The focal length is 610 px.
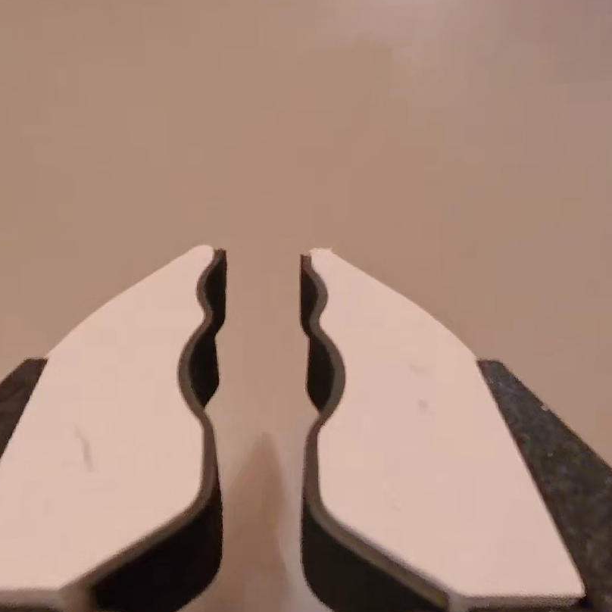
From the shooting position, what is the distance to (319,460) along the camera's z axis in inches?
3.05

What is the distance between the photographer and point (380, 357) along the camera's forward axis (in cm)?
9.5

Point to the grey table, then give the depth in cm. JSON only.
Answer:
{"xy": [248, 91], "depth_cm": 29.7}

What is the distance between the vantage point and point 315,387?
0.110 m

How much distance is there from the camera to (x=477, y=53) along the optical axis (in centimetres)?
32.9

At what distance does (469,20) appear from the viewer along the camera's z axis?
0.350 m

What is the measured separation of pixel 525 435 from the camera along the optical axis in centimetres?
8.3

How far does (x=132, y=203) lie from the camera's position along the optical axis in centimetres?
24.6
